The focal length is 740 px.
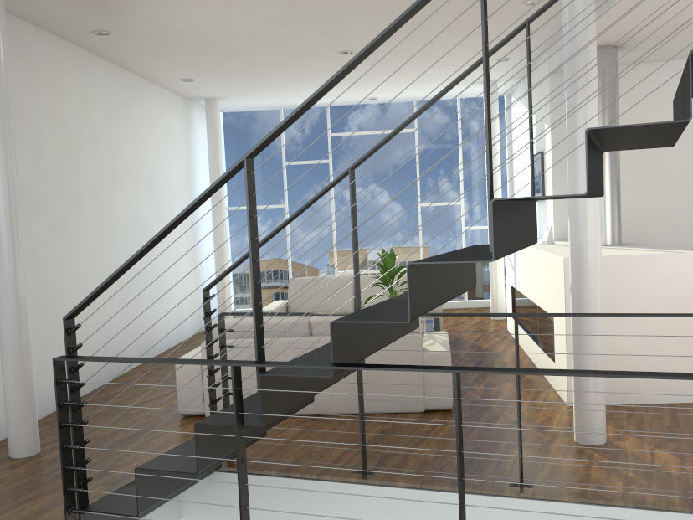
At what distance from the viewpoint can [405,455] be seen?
348cm

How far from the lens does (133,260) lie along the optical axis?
2.44m

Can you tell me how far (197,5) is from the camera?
14.4ft

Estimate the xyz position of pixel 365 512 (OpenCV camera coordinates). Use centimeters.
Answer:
(8, 109, 320)

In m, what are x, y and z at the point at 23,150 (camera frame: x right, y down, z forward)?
(-1.92, -0.65, 4.46)

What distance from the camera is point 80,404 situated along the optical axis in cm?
250

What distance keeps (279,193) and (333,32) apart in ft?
12.3

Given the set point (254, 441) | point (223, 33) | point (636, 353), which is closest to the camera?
point (254, 441)

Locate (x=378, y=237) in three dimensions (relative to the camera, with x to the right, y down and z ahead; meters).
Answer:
(0.38, -0.26, 8.67)

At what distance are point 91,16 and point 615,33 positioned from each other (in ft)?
10.6

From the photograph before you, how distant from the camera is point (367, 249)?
8.68 m

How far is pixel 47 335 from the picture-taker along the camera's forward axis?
4633mm

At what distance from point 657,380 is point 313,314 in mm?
2109

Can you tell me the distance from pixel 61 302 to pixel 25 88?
4.43 feet

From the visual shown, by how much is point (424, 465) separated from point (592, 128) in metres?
1.94

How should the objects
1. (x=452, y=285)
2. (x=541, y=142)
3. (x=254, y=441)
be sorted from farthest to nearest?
(x=541, y=142) → (x=254, y=441) → (x=452, y=285)

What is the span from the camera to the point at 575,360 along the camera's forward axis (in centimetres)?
350

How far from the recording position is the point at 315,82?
7055 millimetres

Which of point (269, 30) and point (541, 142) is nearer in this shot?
point (269, 30)

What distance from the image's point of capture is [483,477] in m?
3.13

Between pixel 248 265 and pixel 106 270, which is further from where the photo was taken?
pixel 248 265

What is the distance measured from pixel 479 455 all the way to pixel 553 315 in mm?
884

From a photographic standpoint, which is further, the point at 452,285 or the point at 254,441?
the point at 254,441
